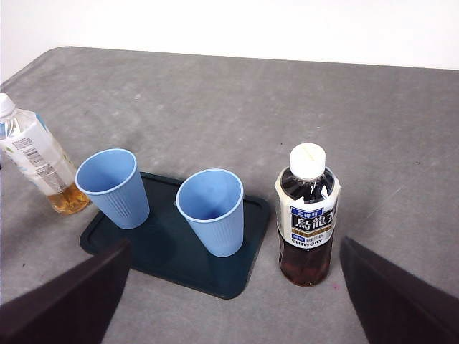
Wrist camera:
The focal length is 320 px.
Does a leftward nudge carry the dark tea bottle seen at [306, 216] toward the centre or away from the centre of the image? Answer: toward the centre
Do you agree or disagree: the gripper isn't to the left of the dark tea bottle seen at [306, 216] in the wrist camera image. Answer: disagree
